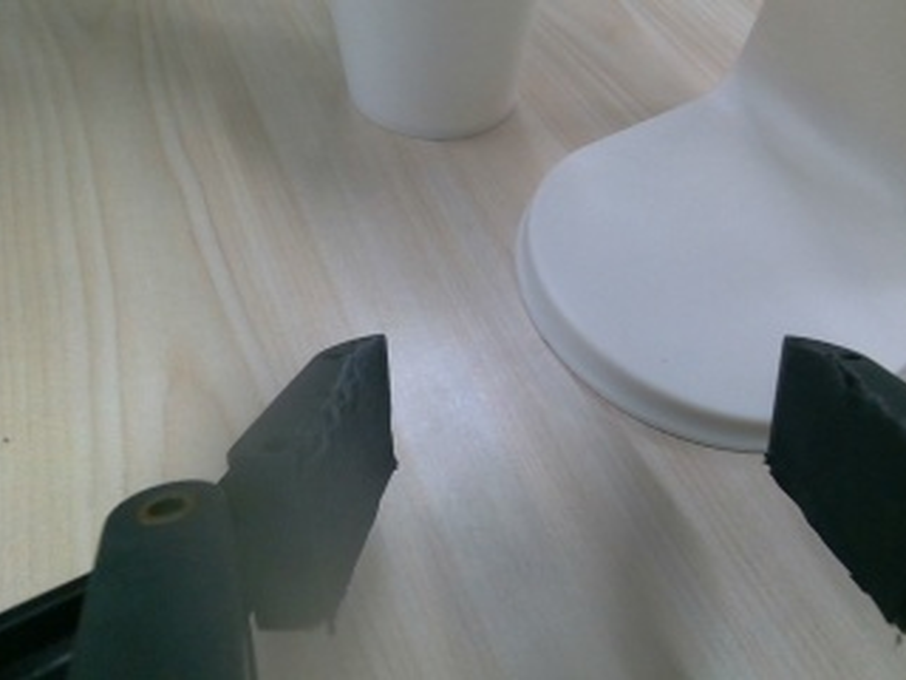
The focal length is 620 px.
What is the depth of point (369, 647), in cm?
10.5
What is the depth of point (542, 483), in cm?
12.7
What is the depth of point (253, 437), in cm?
7.0
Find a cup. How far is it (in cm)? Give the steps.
Position in the image: (431, 49)
Edges: (346, 69), (516, 69)
Span in the image = 516 - 346 = 170 px
True span ~ 5.0 cm
Depth = focal length * true span / span in the image = 620 * 5.0 / 170 = 18.2 cm
